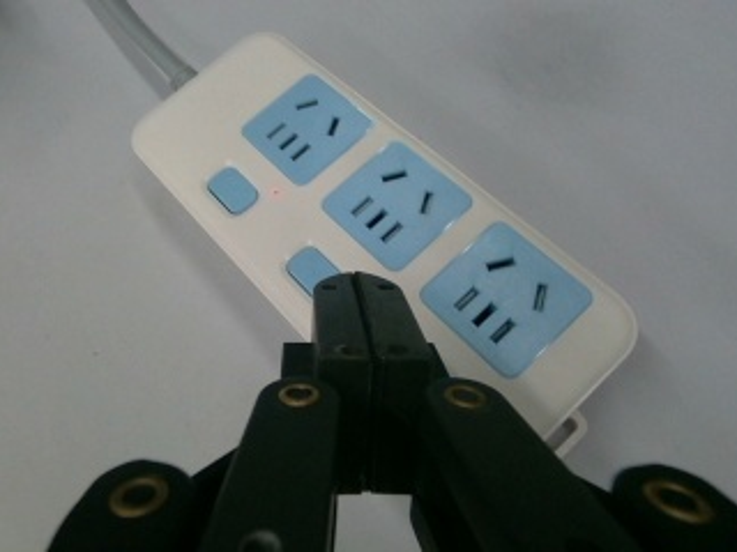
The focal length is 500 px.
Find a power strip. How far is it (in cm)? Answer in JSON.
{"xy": [316, 189], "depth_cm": 16.0}
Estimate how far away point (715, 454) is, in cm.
14.1
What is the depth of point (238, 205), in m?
0.16
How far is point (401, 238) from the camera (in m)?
0.15
